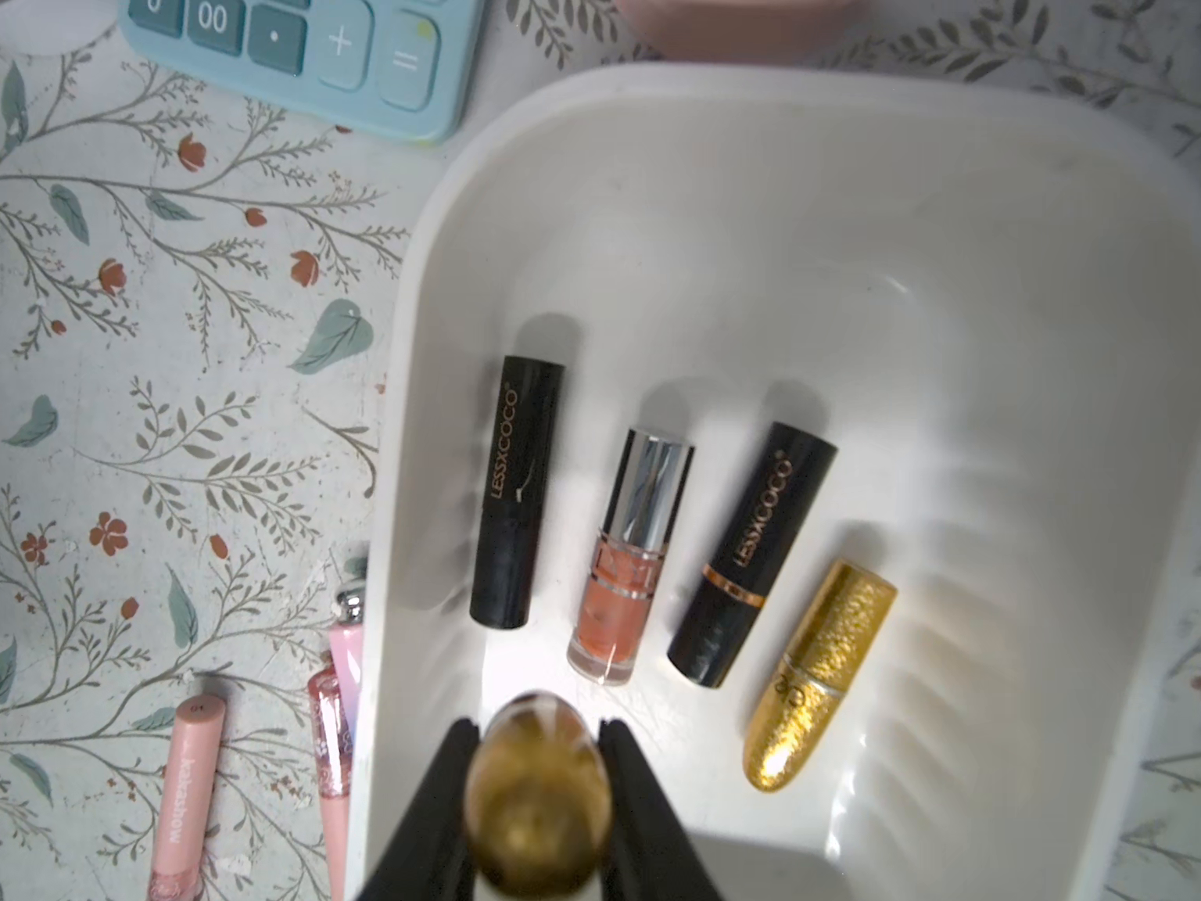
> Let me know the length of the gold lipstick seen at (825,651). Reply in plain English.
It's about 7.4 cm long.
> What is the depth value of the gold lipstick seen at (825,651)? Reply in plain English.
I'd estimate 16.3 cm.
